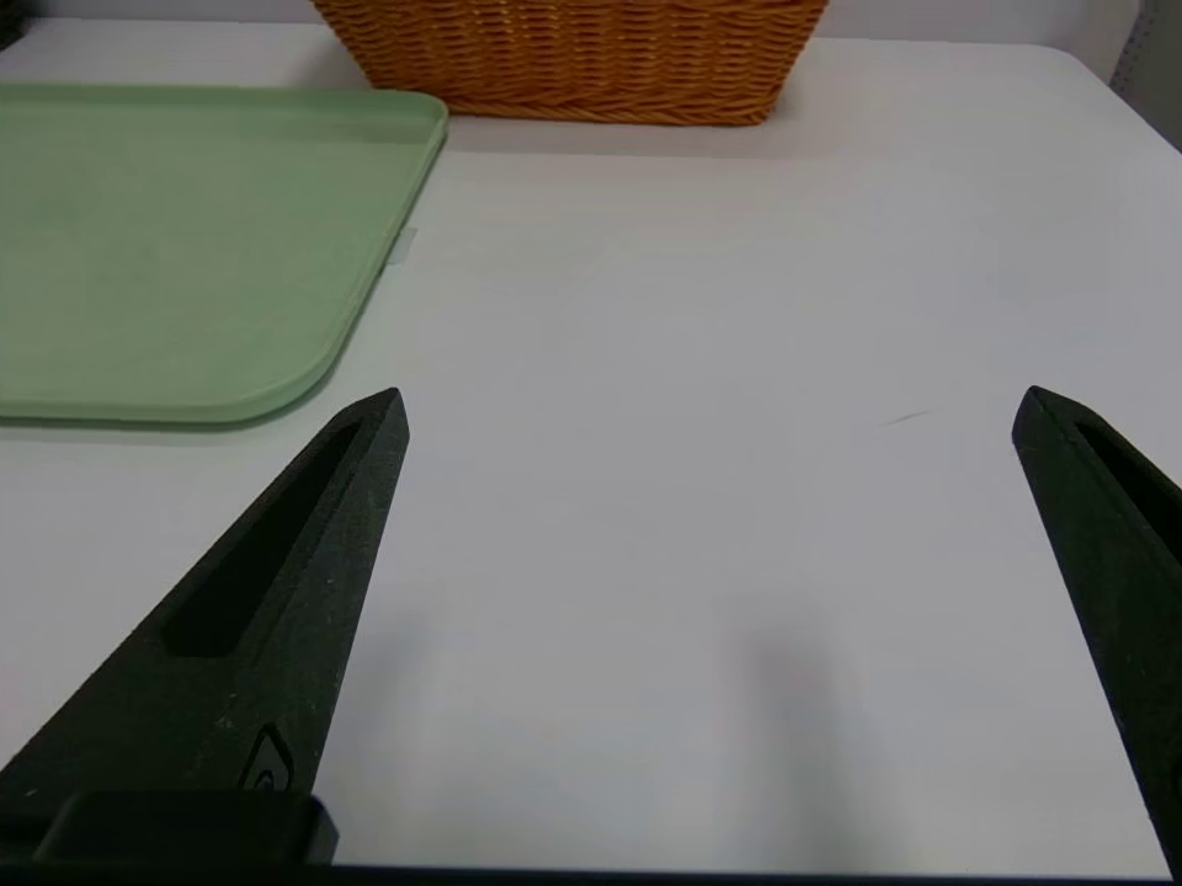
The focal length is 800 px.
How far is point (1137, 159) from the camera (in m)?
0.43
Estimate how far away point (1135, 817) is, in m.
0.18
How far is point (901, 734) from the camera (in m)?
0.19
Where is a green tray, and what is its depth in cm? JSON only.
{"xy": [121, 238], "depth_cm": 33.9}
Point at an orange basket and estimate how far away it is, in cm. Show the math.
Position in the image: (679, 63)
Opposite edges: (357, 62), (793, 62)
Size in pixels = 793 − 357 = 436 px
Real size ≈ 23.5 cm
Distance from the camera = focal length × real size / size in pixels = 800 × 23.5 / 436 = 43.1 cm
